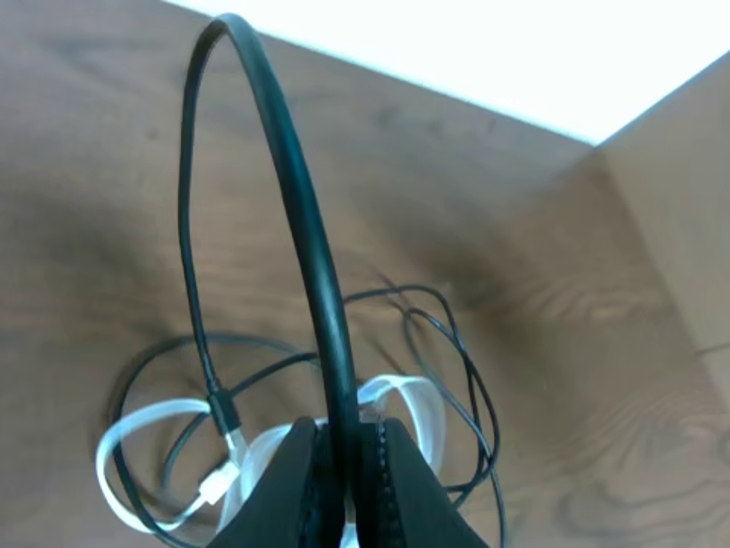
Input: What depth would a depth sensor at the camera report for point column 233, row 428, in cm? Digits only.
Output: 33.6
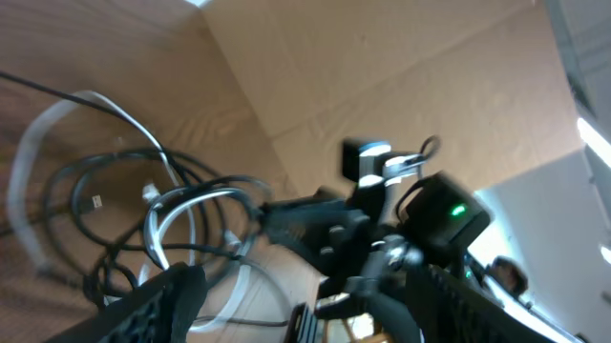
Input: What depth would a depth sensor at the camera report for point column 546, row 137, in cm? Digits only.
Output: 81.7
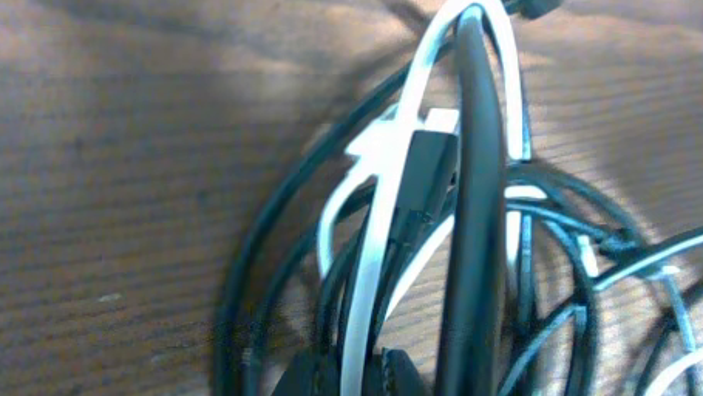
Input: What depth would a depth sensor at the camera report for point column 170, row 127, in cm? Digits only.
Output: 12.6
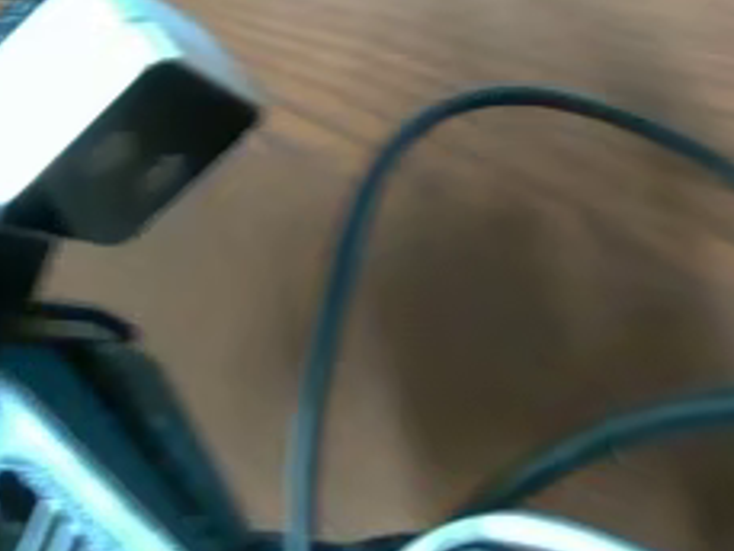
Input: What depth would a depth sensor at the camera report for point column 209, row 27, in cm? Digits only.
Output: 55.2
